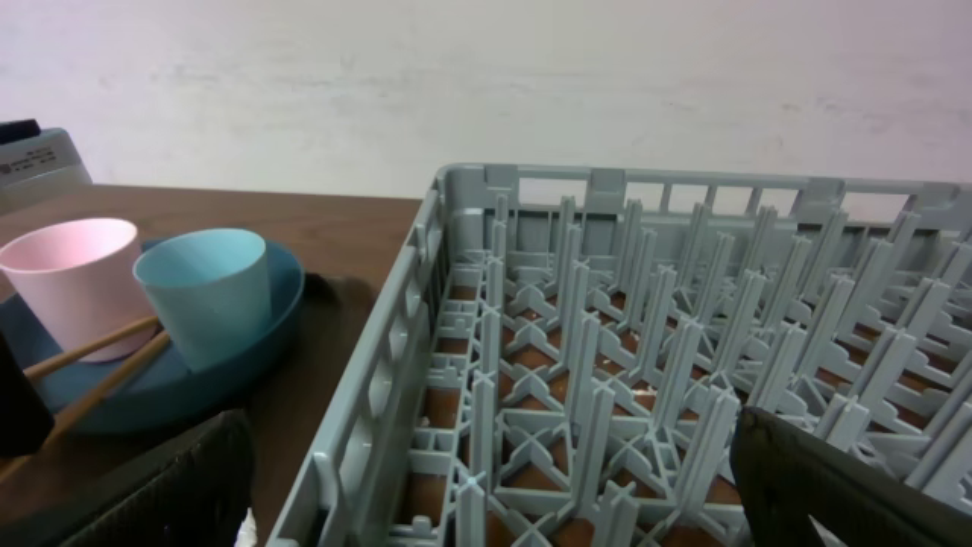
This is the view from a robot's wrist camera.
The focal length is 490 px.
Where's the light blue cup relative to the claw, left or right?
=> left
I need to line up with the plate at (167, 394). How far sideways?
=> left 0.179 metres
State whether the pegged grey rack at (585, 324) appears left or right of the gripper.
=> right
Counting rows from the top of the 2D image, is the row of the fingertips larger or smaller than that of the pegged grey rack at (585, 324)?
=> larger
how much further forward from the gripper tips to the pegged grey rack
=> about 0.158 metres
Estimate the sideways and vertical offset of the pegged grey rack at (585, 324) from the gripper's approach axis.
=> right 0.055 metres and down 0.065 metres
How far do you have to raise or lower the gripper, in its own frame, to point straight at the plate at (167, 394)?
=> down 0.108 metres
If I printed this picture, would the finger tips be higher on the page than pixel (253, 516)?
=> yes
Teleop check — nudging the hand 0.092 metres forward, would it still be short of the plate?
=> yes
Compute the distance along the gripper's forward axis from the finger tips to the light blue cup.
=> about 0.188 metres
